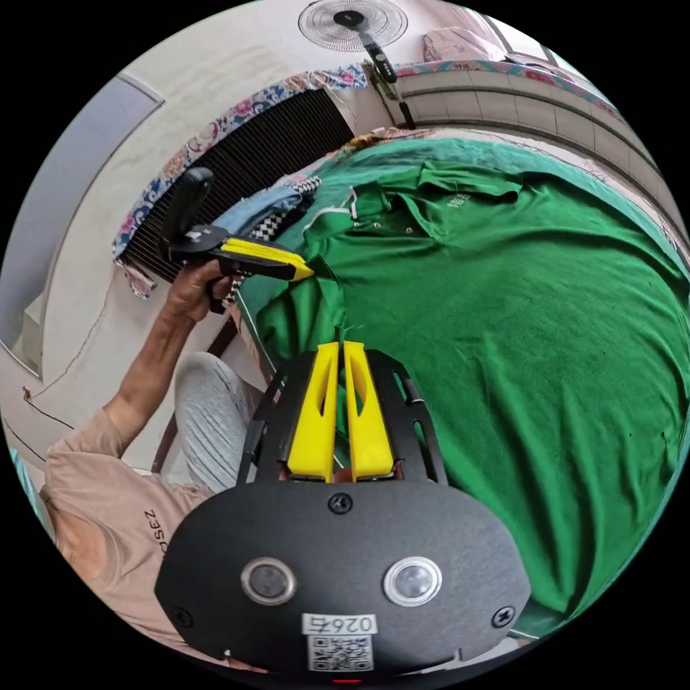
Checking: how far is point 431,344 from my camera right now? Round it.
The depth is 22 cm.
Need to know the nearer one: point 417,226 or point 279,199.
Point 417,226 is closer.
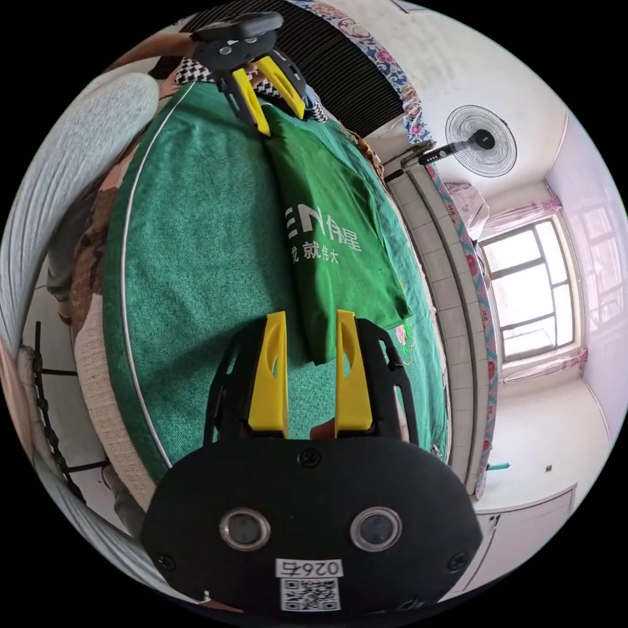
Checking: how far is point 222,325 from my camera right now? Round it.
The depth is 14 cm.
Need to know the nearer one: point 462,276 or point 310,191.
Point 310,191 is closer.
